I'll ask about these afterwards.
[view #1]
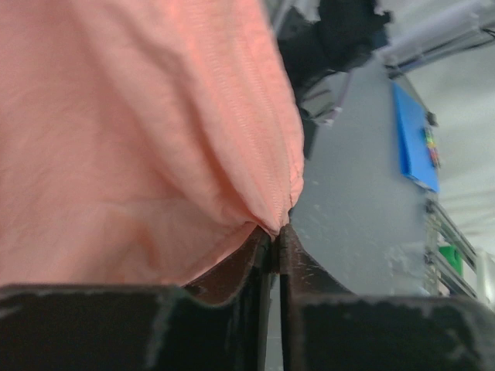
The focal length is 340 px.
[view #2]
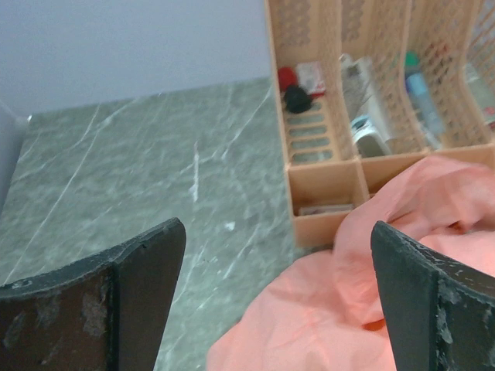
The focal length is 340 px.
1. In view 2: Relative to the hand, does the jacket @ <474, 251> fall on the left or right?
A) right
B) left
A
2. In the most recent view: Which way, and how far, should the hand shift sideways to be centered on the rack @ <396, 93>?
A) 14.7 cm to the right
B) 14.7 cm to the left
A
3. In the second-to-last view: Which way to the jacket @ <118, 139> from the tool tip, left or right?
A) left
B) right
A
